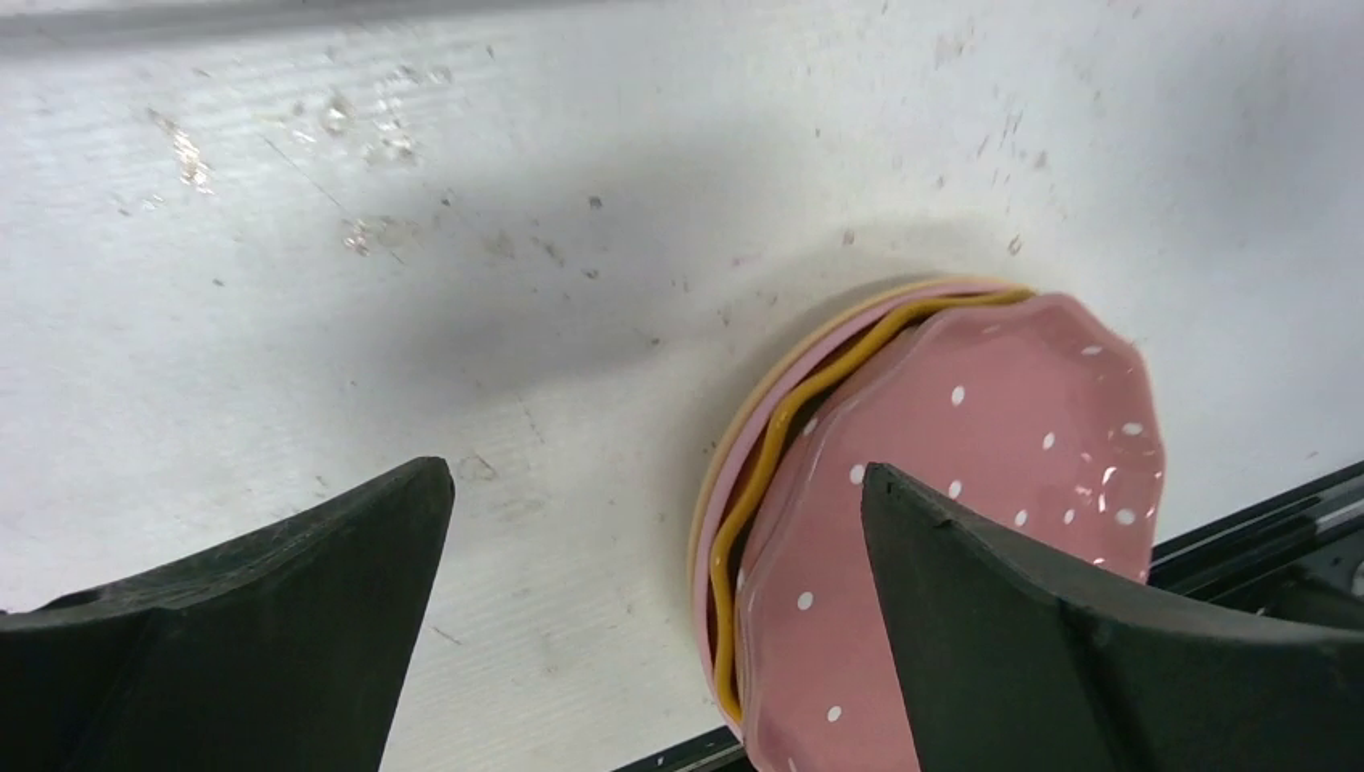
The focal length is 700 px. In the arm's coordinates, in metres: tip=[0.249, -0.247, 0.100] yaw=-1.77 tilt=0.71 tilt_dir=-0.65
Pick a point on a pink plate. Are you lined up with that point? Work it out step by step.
Pink plate: pixel (996, 402)
Spot straight below the gripper: (569, 376)
Gap right in the picture ≈ 0.140 m
Gap up in the picture ≈ -0.010 m
Picture right, in the arm's axes = (cos(yaw), sin(yaw)) = (cos(-1.77), sin(-1.77)) = (-0.198, -0.980)
Picture up, in the arm's axes = (-sin(yaw), cos(yaw)) = (0.980, -0.198)
Move = gap right × picture right + gap up × picture up = 0.140 × (-0.198, -0.980) + (-0.010) × (0.980, -0.198) = (-0.038, -0.135) m
New position = tip + move = (0.249, -0.247) + (-0.038, -0.135) = (0.211, -0.382) m
Length of the move = √((-0.038)² + (-0.135)²) = 0.140 m
Lined up (within 0.02 m)? 0.140 ≥ 0.02, so no
